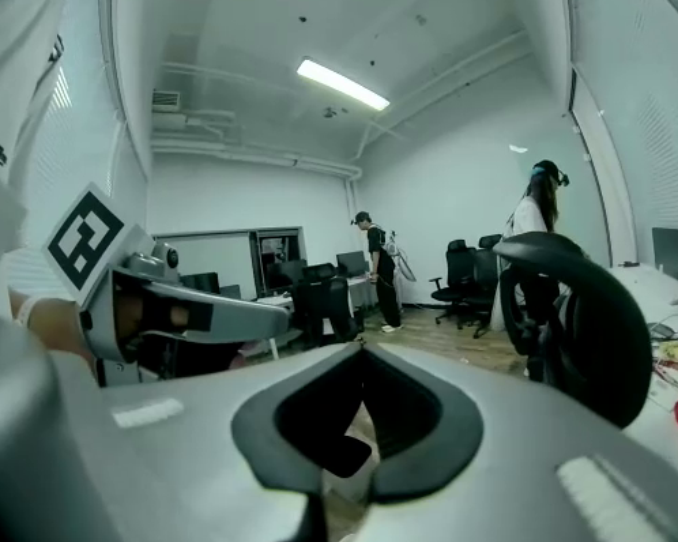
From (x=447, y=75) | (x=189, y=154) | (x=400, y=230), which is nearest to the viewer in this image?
(x=447, y=75)

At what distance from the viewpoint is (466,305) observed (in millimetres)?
2814

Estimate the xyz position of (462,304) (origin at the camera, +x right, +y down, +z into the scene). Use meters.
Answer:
(1.853, 0.552, 2.818)

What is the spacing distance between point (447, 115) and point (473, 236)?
1.986m

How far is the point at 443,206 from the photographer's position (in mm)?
2875

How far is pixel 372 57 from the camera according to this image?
1.826 m

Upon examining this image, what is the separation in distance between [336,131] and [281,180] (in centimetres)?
141.9

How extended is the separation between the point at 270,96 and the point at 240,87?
0.441m

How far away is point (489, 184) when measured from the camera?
87.38 inches

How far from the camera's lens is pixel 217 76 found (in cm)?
159.7

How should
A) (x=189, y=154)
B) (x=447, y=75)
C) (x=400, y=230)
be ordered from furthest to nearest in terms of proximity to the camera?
(x=400, y=230), (x=189, y=154), (x=447, y=75)

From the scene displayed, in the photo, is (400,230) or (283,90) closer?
(283,90)

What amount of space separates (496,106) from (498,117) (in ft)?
0.594

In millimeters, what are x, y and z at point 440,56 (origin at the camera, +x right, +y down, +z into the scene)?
(1318, -2887, 1691)

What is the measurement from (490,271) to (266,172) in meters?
3.743

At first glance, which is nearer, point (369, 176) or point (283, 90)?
point (283, 90)

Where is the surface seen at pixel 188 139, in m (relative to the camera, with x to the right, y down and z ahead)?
(-2.088, -1.677, 2.142)

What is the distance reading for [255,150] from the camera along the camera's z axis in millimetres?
2621

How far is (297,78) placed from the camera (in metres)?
2.040

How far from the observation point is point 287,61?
1.766 metres

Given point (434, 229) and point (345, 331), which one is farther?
point (434, 229)

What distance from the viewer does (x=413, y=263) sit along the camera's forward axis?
3552 mm

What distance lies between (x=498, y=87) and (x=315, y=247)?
3.887 metres
